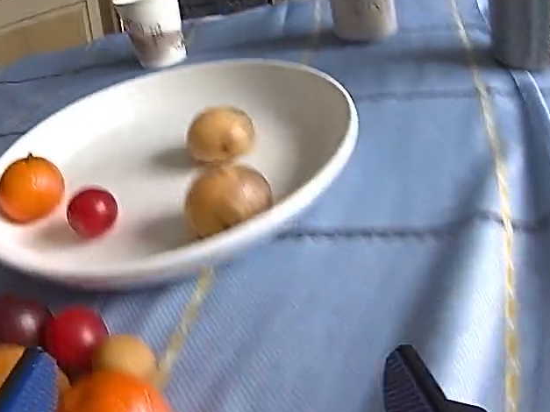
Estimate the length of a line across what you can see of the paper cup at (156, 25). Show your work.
Actual size ≈ 6.0 cm
Endpoints: (127, 34), (180, 19)
Apparent size = sqrt((180 - 127)^2 + (34 - 19)^2) = 55 px
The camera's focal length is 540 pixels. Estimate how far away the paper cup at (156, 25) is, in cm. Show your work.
Distance from the camera = focal length * actual size / apparent size = 540 * 6.0 / 55 = 58.9 cm
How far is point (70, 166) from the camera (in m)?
0.409
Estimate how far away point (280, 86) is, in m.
0.399
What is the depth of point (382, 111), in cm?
38.5
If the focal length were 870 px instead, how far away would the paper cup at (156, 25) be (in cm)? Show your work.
Distance from the camera = focal length * actual size / apparent size = 870 * 6.0 / 55 = 94.9 cm
